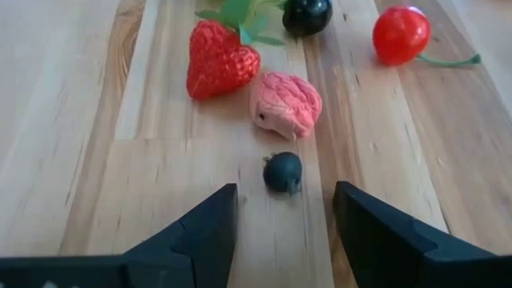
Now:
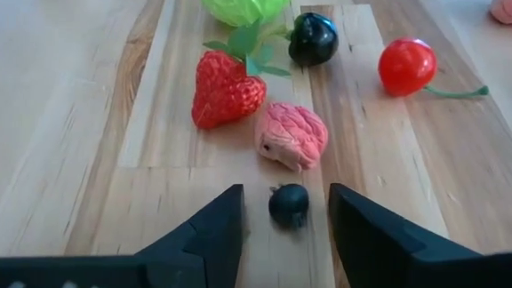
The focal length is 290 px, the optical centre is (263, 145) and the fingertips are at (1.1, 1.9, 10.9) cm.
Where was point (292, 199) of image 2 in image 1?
[286, 168]
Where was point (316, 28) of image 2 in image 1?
out of view
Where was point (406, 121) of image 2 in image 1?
[399, 89]
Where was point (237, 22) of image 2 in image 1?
out of view
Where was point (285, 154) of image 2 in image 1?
[280, 123]
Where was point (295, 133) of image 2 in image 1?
[290, 102]
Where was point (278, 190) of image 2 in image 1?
[272, 160]
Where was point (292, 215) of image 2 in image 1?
[287, 181]
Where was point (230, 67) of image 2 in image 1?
[224, 36]
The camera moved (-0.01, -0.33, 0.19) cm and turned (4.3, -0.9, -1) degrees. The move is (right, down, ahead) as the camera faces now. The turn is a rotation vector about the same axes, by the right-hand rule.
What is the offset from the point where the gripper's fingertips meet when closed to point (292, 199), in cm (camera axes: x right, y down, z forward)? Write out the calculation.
Same point in image 1: (286, 168)
Lens distortion: small
Without the rotation = (286, 168) rotated by (-4.3, 0.9, 1) degrees = (290, 191)
Disparity in y = 191 − 199 = -8 px, too small to triangulate
Depth ≈ 10.1 cm
Right of the camera = (x − centre x) × depth ÷ focal length = (292 − 263) × 10.1 ÷ 290 = 1.0 cm
Down from the camera = (y − centre y) × depth ÷ focal length = (199 − 145) × 10.1 ÷ 290 = 1.9 cm
From the fingertips = (right, down, depth) − fingertips = (1.0, 1.9, 10.1) − (1.1, 1.9, 10.9) = (-0.1, 0.0, -0.8) cm
Would closing now pinch that exact spot? yes
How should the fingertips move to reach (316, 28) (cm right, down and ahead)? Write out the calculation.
Same point in image 1: out of view, so can't triangulate
Depth ≈ 13.9 cm
Right of the camera = (x − centre x) × depth ÷ focal length = (316 − 263) × 13.9 ÷ 290 = 2.5 cm
Down from the camera = (y − centre y) × depth ÷ focal length = (28 − 145) × 13.9 ÷ 290 = -5.6 cm
From the fingertips = (right, down, depth) − fingertips = (2.5, -5.6, 13.9) − (1.1, 1.9, 10.9) = (1.4, -7.5, 3.0) cm
Would closing now pinch that exact spot? no
